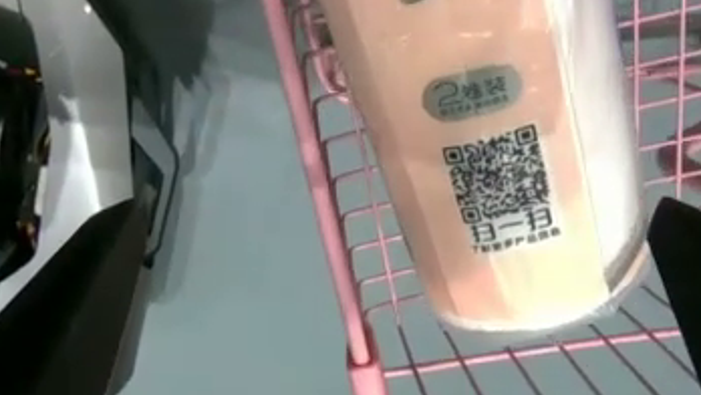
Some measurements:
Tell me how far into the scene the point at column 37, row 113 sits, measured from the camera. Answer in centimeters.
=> 76.3 centimeters, roughly.
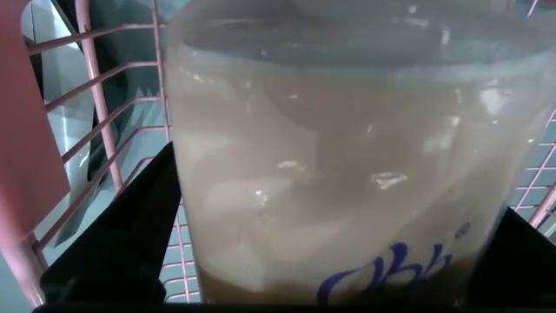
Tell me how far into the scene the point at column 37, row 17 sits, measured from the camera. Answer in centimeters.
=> 44.9 centimeters, roughly.
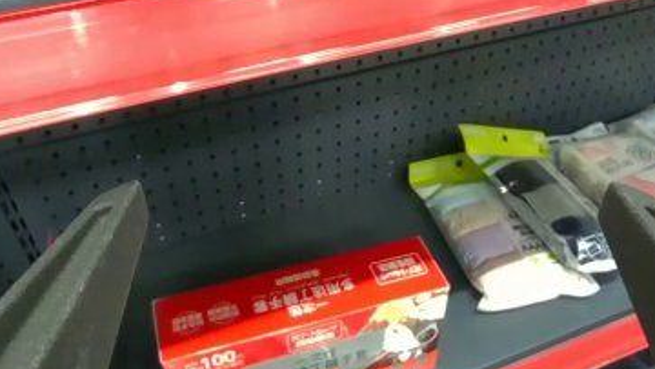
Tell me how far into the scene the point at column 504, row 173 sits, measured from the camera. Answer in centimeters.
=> 69.1 centimeters, roughly.
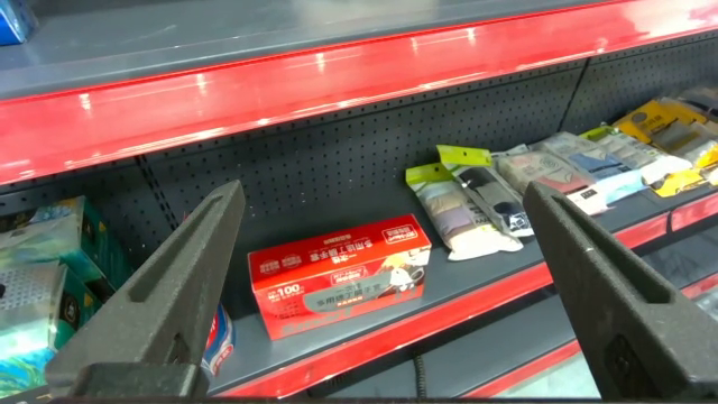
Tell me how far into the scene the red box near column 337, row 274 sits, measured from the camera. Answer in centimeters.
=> 47.3 centimeters, roughly.
